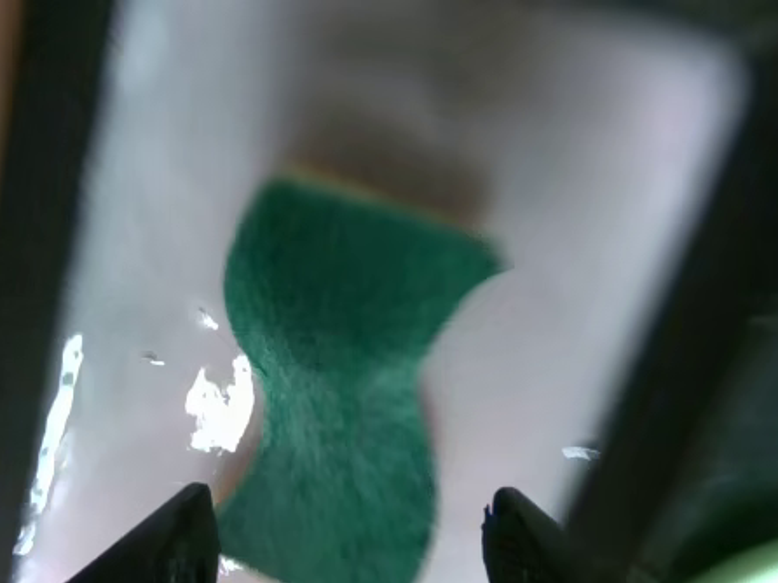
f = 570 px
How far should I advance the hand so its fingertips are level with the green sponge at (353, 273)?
about 6.2 centimetres

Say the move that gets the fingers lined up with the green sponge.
right 0.1 centimetres; up 1.9 centimetres

